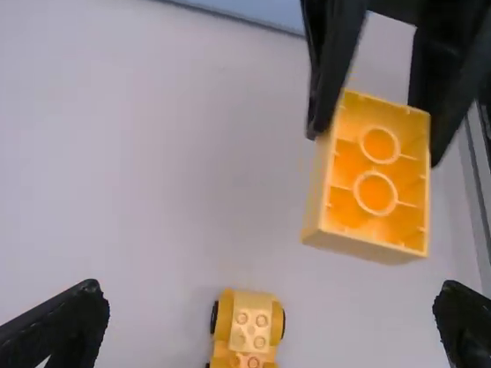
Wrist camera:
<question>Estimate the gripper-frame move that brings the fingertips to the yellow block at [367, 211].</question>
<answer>0.028 metres to the right, then 0.021 metres up, then 0.013 metres forward</answer>
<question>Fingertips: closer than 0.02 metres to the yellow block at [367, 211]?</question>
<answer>no</answer>
